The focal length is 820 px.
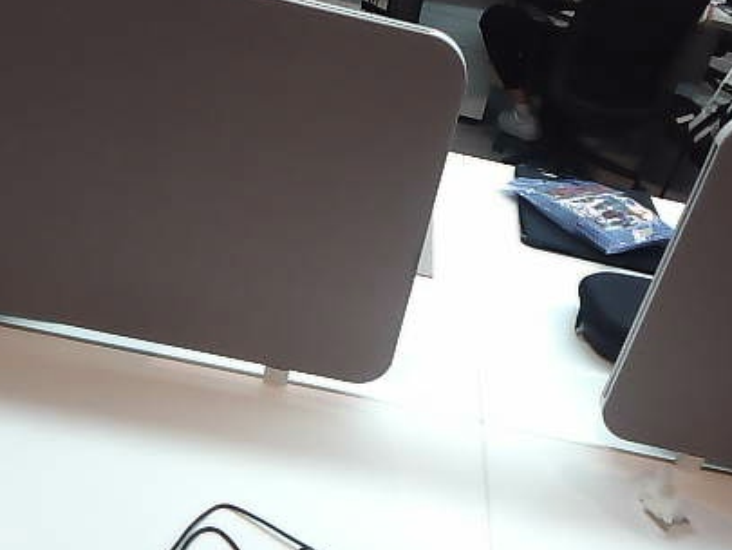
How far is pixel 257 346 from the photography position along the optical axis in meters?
0.741

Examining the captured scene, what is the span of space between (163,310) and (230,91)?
8.44 inches

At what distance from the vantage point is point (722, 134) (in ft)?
2.020

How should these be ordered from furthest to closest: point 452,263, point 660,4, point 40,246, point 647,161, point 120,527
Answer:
1. point 647,161
2. point 660,4
3. point 452,263
4. point 40,246
5. point 120,527

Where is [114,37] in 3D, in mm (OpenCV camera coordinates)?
(-182, -173, 608)

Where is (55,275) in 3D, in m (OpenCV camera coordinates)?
(-0.269, 0.001, 0.722)

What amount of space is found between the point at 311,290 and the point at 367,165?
12.7cm

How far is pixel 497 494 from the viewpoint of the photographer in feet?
2.293

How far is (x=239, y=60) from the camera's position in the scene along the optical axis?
0.609 metres

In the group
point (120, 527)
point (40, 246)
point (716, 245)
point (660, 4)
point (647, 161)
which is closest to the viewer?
point (120, 527)

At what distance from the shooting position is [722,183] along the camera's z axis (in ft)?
2.054

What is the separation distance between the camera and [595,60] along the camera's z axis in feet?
10.155

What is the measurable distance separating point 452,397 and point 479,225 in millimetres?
418

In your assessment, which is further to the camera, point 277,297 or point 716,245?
point 277,297

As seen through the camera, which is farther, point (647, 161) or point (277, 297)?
point (647, 161)

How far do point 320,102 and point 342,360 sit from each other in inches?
9.45

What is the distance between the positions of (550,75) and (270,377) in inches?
106.05

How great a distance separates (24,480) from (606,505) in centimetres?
47.7

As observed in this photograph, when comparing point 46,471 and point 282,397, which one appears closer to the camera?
point 46,471

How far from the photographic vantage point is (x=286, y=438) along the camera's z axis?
2.318 feet

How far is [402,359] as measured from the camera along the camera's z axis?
84.4 cm

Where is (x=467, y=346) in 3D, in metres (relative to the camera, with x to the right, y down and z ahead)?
(0.110, 0.078, 0.889)

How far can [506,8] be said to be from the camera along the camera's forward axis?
3483 millimetres
